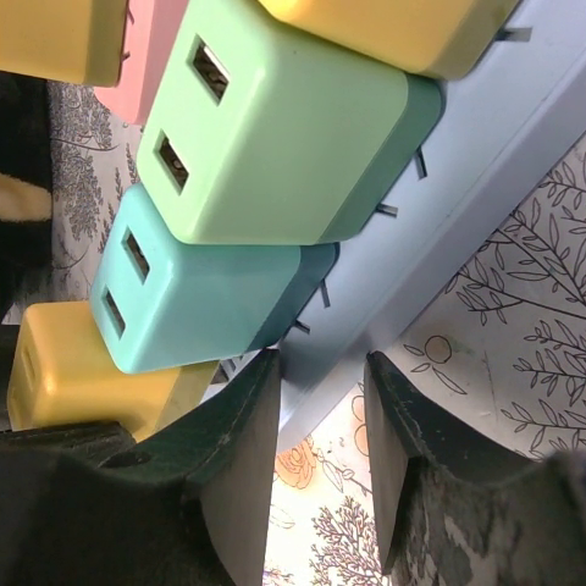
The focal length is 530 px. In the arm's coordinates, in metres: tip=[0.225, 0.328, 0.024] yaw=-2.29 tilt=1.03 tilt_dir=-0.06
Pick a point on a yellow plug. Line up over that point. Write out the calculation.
Yellow plug: pixel (66, 371)
Spot straight below the gripper: (323, 363)
Offset right in the picture ≈ -0.017 m
Offset up in the picture ≈ 0.007 m
Picture right, in the arm's axes = (cos(yaw), sin(yaw)) = (cos(-2.29), sin(-2.29)) = (-0.659, -0.752)
Picture up, in the arm's axes = (-sin(yaw), cos(yaw)) = (0.752, -0.659)
Move = offset right · picture right + offset up · picture up = -0.017 · (-0.659, -0.752) + 0.007 · (0.752, -0.659) = (0.016, 0.008) m
New position = tip + move = (0.225, 0.328) + (0.016, 0.008) = (0.241, 0.336) m
Length of the move = √(0.016² + 0.008²) = 0.018 m
Lined up before moving (within 0.02 m)? 0.018 < 0.02, so yes
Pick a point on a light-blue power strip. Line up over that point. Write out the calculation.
Light-blue power strip: pixel (486, 159)
Spot straight below the gripper: (323, 363)
Offset right in the picture ≈ 0.053 m
Offset up in the picture ≈ 0.050 m
Picture right, in the arm's axes = (cos(yaw), sin(yaw)) = (cos(-2.29), sin(-2.29)) = (-0.659, -0.752)
Picture up, in the arm's axes = (-sin(yaw), cos(yaw)) = (0.752, -0.659)
Move = offset right · picture right + offset up · picture up = 0.053 · (-0.659, -0.752) + 0.050 · (0.752, -0.659) = (0.003, -0.073) m
New position = tip + move = (0.225, 0.328) + (0.003, -0.073) = (0.228, 0.255) m
Length of the move = √(0.003² + (-0.073)²) = 0.073 m
Lined up before moving (within 0.02 m)? 0.073 ≥ 0.02, so no
